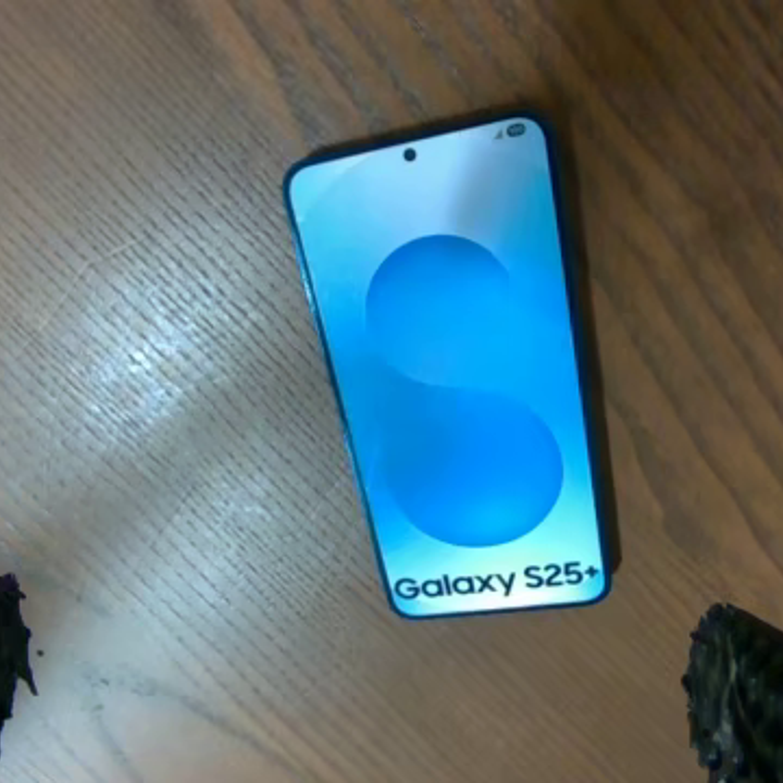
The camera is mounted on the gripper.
- the phone at <423, 209> L/R: Right.
- viewer distance to the phone at <423, 209>: 198 millimeters.
- the phone at <423, 209> height off gripper centerline, wrist view: 31 millimeters up.
